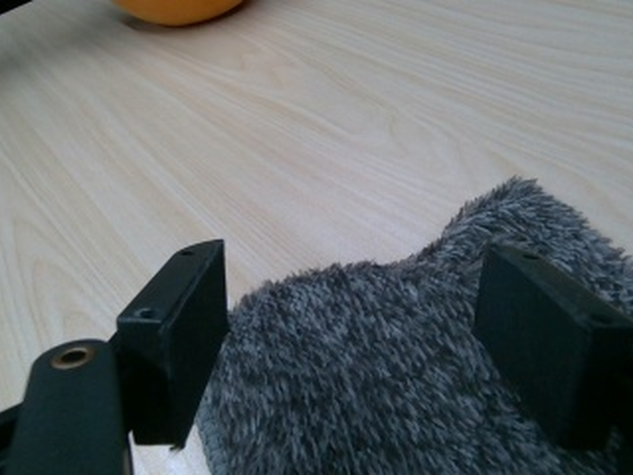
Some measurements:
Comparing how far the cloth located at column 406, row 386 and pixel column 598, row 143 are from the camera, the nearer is the cloth located at column 406, row 386.
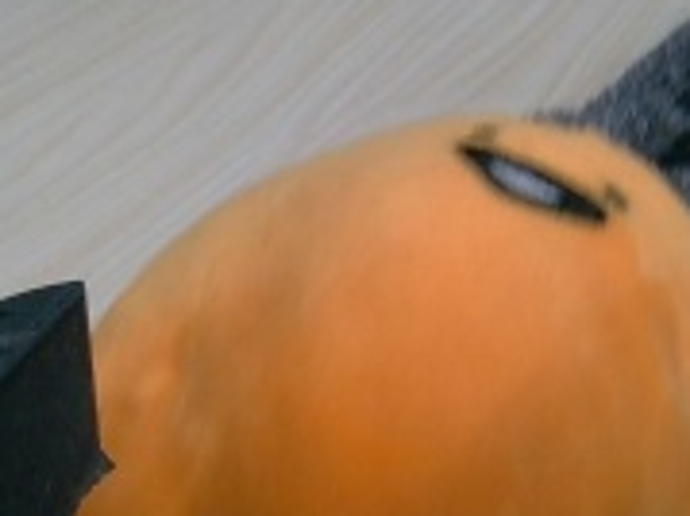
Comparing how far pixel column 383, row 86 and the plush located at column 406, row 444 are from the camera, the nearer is the plush located at column 406, row 444.
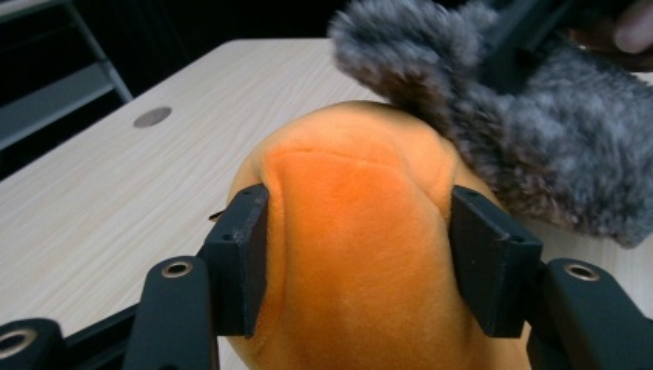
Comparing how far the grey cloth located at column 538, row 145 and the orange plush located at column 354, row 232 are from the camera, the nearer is the orange plush.
